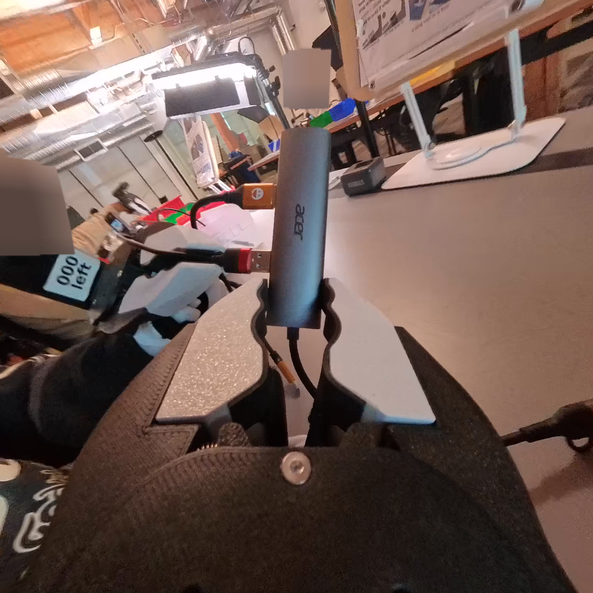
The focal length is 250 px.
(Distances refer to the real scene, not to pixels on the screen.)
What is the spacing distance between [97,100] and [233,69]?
606.5 centimetres

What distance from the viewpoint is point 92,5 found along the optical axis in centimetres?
325.7

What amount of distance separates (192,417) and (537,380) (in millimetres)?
192

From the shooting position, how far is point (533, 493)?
11.7cm

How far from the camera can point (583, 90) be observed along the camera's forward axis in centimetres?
197.6

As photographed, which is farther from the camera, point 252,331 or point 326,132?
point 326,132

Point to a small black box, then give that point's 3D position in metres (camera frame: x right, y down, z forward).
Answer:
(362,179), at (0.131, -0.230, 0.491)

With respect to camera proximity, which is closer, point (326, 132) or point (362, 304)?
point (362, 304)

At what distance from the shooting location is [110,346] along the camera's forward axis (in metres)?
0.28

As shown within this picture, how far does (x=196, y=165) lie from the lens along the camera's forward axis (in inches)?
49.28

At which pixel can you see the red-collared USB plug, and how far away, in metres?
(248,260), 0.138 metres

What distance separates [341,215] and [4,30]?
5532mm

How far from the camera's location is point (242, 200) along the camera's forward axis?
148 mm

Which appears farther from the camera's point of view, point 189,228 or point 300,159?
point 189,228

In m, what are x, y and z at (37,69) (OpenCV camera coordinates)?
(-3.227, -2.820, 3.097)

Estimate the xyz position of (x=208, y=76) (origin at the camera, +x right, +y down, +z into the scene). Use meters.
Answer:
(-0.246, -0.618, 0.700)

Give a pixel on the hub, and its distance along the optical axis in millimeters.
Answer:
(300, 224), 129 millimeters

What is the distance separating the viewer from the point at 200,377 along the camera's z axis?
7.3cm

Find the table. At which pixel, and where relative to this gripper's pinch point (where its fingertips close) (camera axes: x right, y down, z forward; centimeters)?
(449, 256), offset (16.1, -3.3, 11.7)

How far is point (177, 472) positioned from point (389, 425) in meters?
0.05

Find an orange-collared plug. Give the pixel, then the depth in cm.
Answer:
[258,196], 14.5 cm

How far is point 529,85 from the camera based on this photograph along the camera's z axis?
5.867ft
